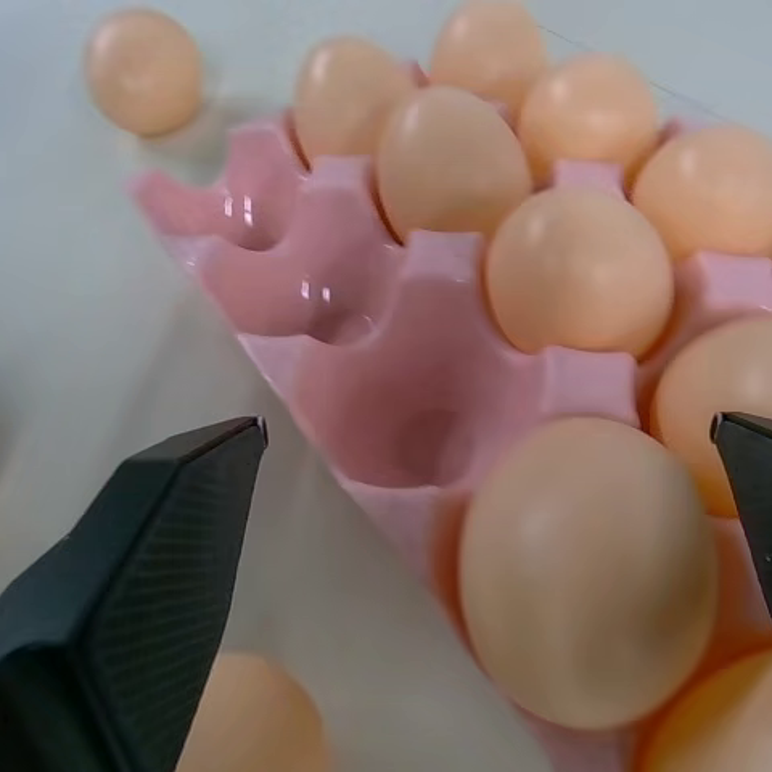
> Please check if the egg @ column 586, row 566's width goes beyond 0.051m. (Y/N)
N
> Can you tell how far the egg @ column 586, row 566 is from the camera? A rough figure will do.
9cm
